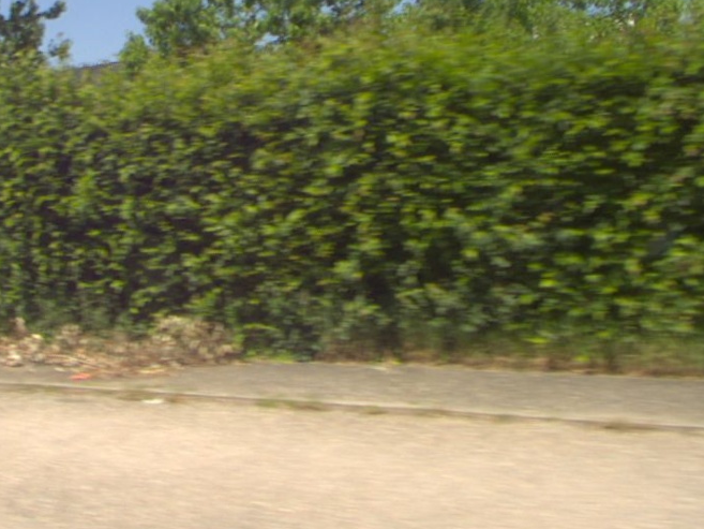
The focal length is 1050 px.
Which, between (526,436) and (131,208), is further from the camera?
(131,208)

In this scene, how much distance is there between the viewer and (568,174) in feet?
26.6

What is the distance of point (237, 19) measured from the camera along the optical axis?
20.3 m

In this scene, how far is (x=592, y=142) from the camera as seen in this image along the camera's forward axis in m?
7.93

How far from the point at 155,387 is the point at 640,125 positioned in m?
3.74

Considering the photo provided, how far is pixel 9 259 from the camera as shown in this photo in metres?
9.29

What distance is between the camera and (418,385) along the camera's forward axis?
7632mm

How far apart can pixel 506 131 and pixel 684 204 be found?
4.09 ft

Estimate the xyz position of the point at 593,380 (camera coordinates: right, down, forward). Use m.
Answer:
(1.57, 0.75, 7.85)

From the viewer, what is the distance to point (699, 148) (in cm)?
762

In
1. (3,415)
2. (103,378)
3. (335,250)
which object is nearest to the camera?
(3,415)

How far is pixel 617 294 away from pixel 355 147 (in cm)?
207

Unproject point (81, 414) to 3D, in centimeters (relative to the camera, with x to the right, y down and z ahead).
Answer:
(-178, 97, 686)

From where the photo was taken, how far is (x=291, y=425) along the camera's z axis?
6.59m

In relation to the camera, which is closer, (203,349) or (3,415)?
(3,415)

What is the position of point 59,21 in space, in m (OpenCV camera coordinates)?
(-4.09, -3.32, 14.38)

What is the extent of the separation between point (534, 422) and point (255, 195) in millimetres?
3098

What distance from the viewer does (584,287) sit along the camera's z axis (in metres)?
8.17

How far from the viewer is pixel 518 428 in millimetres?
6435

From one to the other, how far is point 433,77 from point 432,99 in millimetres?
207

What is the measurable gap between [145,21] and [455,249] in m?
12.7

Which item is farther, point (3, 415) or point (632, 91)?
point (632, 91)

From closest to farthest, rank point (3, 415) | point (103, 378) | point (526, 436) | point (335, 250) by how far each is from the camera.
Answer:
point (526, 436), point (3, 415), point (103, 378), point (335, 250)
